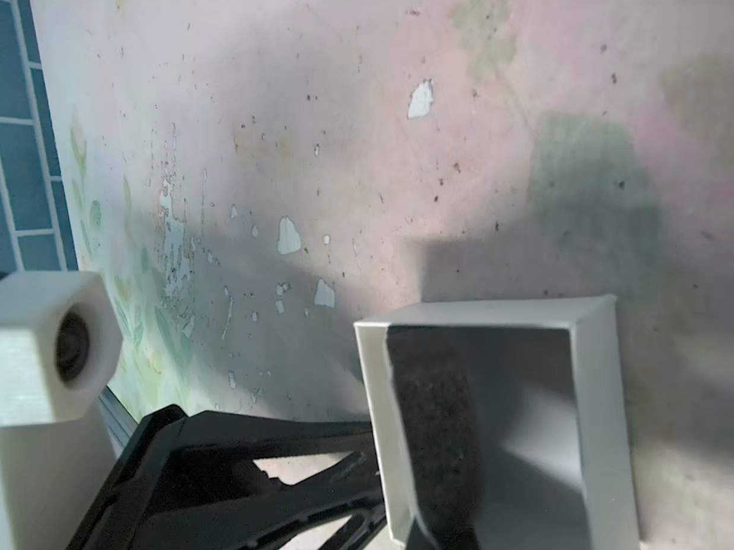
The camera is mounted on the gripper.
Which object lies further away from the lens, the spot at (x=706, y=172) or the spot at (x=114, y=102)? spot at (x=114, y=102)
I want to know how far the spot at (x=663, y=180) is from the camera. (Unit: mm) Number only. 86
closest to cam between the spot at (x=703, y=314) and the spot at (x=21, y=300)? spot at (x=703, y=314)
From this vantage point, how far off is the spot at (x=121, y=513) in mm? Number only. 143
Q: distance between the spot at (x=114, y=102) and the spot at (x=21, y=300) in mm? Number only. 301
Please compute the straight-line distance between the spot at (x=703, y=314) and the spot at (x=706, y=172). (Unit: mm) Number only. 31
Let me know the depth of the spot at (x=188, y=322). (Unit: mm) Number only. 332
